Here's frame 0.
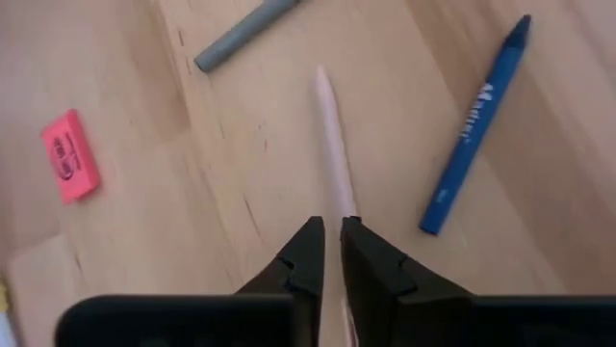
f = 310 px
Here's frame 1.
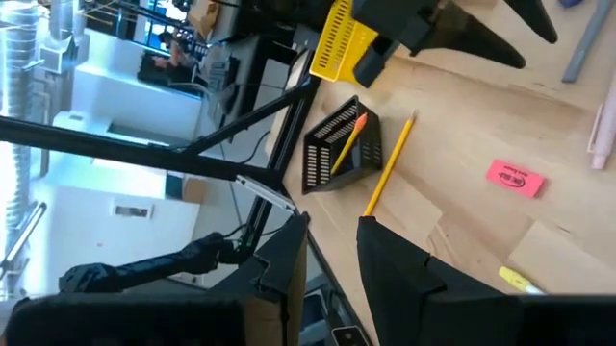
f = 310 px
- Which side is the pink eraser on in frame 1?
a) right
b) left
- a
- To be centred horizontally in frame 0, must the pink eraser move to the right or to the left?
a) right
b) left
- a
